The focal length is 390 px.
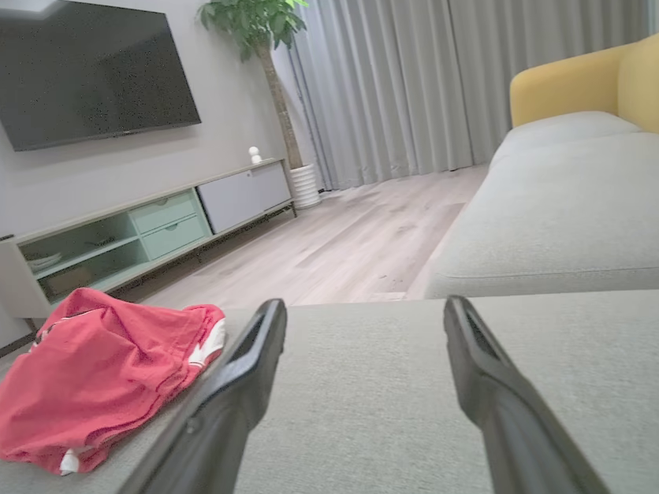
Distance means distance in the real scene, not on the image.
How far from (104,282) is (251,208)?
1097 millimetres

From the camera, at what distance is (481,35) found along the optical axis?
3.153 meters

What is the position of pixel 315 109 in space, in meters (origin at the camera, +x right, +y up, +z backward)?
(-0.131, 1.369, -4.010)

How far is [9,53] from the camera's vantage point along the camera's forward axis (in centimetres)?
189.8

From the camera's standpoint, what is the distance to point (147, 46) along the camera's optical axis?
254.1 cm

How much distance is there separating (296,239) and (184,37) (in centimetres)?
167.4

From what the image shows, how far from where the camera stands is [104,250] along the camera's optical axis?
6.600ft

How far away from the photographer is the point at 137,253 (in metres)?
2.160

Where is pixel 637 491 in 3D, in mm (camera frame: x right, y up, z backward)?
(153, -121, -169)

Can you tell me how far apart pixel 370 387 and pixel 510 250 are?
382 millimetres

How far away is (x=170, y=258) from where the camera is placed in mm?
2245

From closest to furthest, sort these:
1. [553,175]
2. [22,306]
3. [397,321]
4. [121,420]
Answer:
[121,420]
[397,321]
[553,175]
[22,306]

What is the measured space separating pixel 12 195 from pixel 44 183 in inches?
6.30

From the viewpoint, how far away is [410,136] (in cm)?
368.1

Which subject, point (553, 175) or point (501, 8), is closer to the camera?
point (553, 175)

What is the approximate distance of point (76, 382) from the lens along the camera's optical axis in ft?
1.177

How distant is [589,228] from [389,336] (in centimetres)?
39.5

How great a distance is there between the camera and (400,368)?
0.319 metres

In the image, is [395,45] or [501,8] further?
[395,45]

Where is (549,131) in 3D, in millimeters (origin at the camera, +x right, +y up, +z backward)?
(957, 502, -1654)

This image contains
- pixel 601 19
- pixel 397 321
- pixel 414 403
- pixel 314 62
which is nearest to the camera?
pixel 414 403

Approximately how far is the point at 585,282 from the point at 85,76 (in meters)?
2.542

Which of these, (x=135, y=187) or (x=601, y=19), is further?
(x=601, y=19)
